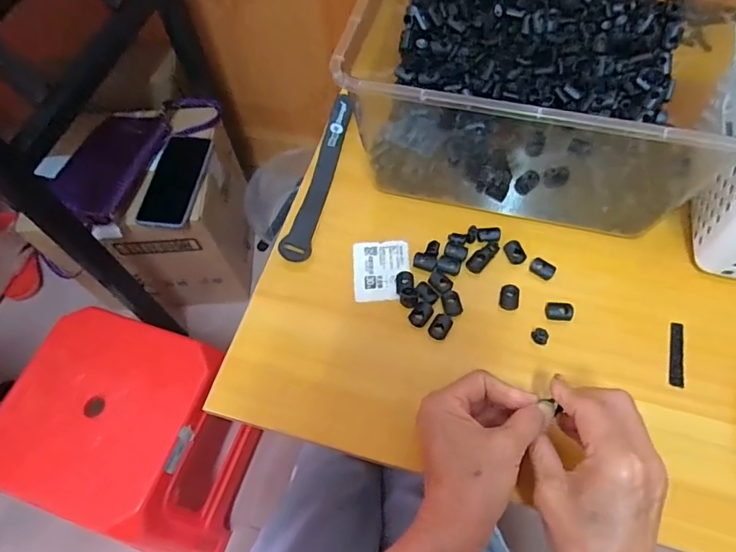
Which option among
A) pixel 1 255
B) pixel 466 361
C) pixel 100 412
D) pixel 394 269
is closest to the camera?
pixel 466 361

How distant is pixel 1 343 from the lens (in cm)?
110.5

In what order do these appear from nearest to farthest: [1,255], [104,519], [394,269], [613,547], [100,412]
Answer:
1. [613,547]
2. [394,269]
3. [104,519]
4. [100,412]
5. [1,255]

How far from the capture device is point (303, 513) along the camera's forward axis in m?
0.49

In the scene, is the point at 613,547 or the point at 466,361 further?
the point at 466,361

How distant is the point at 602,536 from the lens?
0.27 meters

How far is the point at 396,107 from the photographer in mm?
506

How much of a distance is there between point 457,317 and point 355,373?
0.10 m

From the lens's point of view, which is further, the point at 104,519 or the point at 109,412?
the point at 109,412

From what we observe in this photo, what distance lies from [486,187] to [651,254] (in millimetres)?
154

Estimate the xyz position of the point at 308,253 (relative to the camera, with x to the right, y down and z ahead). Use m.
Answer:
(-0.053, -0.021, 0.449)

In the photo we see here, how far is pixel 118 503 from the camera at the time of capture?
1.915 ft

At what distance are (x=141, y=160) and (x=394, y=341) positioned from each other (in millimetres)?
600

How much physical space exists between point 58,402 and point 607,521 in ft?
2.08

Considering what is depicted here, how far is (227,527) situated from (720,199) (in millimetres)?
807

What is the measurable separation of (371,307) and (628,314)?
8.39 inches

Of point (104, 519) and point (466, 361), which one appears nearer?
point (466, 361)

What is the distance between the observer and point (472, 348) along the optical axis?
1.326ft

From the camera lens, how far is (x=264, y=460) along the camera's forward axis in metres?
0.86

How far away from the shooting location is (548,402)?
1.099ft

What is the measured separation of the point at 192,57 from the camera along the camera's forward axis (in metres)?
0.84

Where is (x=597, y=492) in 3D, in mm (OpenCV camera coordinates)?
(126, 119, 273)

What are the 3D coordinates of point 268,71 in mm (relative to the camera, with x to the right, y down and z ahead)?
(-181, -372, 910)
